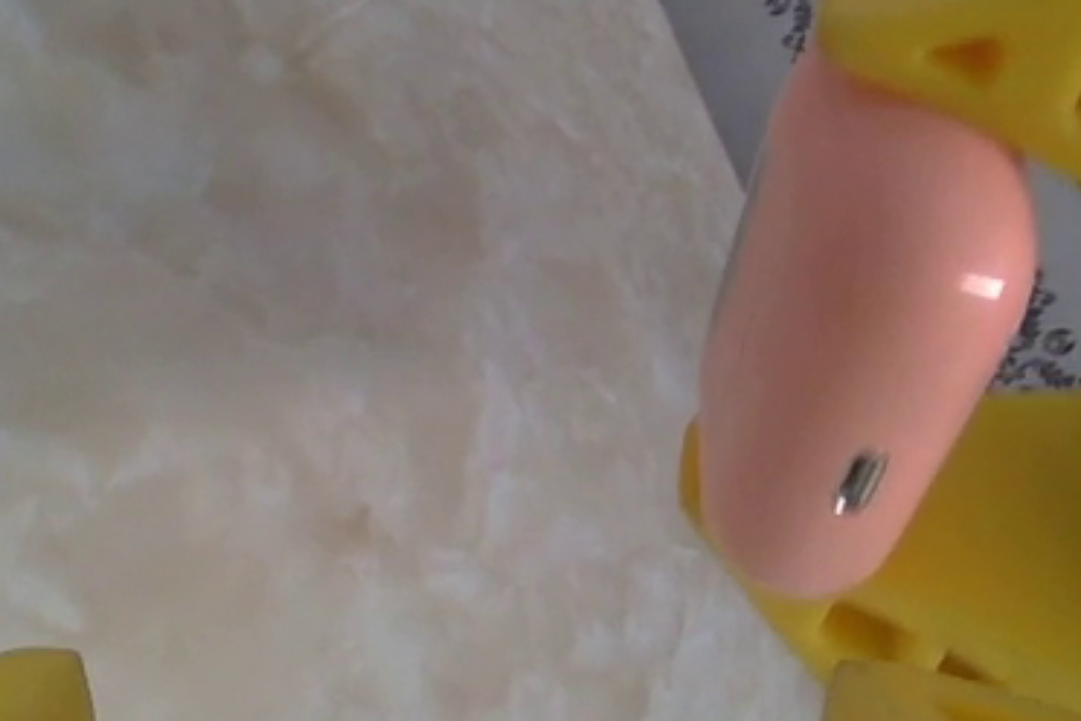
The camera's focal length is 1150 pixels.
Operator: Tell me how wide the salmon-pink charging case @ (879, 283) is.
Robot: 0.027 meters
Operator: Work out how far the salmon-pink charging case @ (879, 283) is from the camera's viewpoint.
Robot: 0.098 meters
